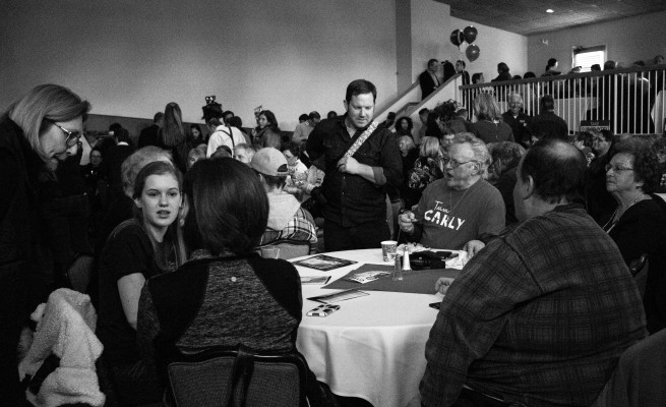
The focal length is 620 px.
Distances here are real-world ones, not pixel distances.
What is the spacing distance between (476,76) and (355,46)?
275cm

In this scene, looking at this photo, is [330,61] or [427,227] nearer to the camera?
[427,227]

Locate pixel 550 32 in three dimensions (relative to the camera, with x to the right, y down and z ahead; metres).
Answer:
(6.53, -5.14, 18.50)

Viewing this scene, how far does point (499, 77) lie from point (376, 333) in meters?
10.9

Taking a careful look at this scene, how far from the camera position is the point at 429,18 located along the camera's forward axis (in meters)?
14.6

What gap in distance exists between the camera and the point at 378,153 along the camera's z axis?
12.1 feet

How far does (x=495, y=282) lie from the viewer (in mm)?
1573

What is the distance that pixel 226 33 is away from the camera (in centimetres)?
1136

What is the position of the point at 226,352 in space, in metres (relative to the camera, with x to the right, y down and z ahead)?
(-0.26, 0.36, 1.50)

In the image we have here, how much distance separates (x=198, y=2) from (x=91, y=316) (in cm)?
967

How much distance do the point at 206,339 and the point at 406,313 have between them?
796 millimetres

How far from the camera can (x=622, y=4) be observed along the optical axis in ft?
49.3

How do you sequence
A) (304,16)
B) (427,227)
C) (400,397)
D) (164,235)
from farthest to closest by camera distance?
(304,16) → (427,227) → (164,235) → (400,397)

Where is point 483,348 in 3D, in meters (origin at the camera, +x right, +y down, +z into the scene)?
(0.39, 0.38, 1.61)

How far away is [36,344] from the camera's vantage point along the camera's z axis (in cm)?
208

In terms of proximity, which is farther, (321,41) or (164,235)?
(321,41)

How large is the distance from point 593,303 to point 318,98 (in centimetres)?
1184

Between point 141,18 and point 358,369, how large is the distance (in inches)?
374

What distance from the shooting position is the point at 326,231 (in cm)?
373

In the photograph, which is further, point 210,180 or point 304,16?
point 304,16

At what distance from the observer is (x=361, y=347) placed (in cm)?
201

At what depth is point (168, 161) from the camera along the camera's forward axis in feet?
9.30

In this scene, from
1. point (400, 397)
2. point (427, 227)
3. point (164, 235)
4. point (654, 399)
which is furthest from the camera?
point (427, 227)
